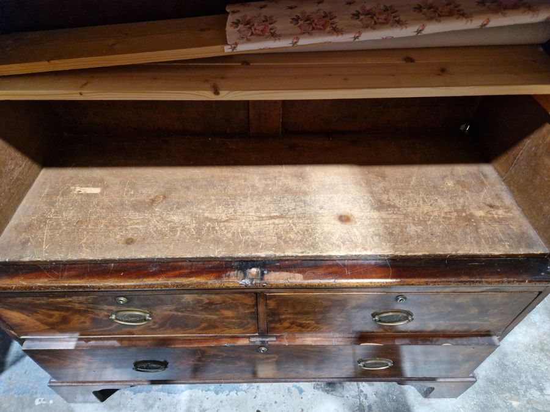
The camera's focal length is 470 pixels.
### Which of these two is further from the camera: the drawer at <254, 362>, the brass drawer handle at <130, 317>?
the drawer

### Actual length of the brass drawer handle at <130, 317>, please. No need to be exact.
about 88 mm

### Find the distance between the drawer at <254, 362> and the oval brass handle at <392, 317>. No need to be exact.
about 384 mm

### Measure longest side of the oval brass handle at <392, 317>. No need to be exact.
about 88 mm

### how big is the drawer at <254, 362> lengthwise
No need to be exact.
about 1153 mm

